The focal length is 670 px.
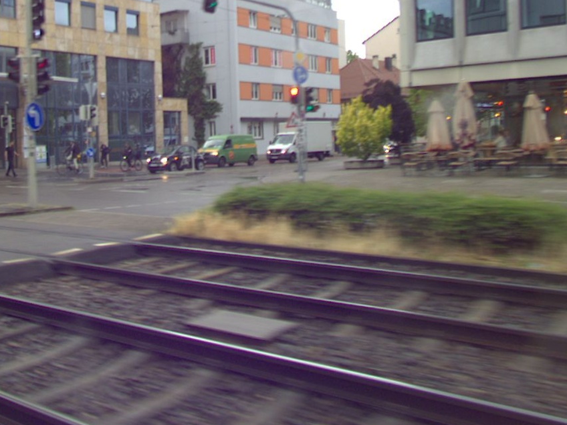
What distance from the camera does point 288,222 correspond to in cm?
962

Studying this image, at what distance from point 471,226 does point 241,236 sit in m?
2.93

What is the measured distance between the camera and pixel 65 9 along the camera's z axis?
39.7 meters

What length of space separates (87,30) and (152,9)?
6734 millimetres

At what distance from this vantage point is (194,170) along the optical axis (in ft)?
110

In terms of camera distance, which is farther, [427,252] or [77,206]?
[77,206]

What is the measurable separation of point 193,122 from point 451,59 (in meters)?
34.6

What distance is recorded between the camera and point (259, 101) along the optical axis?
193 feet

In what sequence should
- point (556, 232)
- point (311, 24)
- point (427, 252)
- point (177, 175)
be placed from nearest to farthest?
point (556, 232) < point (427, 252) < point (177, 175) < point (311, 24)

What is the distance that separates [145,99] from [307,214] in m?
38.4

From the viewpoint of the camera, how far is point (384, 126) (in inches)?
1176

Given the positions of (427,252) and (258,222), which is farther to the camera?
(258,222)

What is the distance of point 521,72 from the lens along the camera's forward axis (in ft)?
83.8

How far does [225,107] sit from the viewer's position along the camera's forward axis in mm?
56182

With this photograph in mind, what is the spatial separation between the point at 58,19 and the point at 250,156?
50.7 ft

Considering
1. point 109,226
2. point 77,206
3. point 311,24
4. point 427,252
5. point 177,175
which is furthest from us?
point 311,24

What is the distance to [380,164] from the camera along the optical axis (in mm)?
30617

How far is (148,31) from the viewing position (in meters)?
45.4

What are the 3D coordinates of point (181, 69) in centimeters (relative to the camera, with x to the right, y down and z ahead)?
(-897, -1237, 5819)

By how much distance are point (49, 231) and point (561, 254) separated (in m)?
7.29

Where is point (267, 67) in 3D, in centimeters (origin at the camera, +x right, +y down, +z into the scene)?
(-137, -1258, 5966)

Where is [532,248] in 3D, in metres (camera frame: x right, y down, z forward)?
(2.78, 0.37, 8.36)

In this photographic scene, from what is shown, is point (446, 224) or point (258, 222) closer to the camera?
point (446, 224)
